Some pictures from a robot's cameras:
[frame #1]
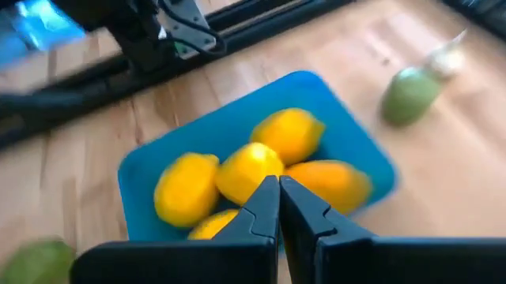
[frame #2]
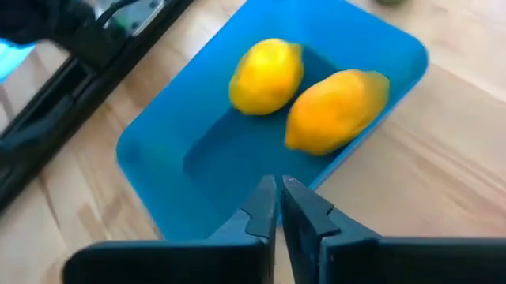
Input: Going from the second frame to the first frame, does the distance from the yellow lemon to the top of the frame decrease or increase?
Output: Increase
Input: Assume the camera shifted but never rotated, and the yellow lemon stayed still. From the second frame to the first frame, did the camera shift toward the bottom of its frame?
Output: No
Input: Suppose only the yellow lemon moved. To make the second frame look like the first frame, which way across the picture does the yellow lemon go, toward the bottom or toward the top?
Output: Toward the bottom
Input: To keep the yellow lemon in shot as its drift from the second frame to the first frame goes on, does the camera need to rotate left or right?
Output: Left
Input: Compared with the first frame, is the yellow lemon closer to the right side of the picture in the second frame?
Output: Yes
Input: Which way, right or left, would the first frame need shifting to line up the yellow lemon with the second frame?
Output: Right
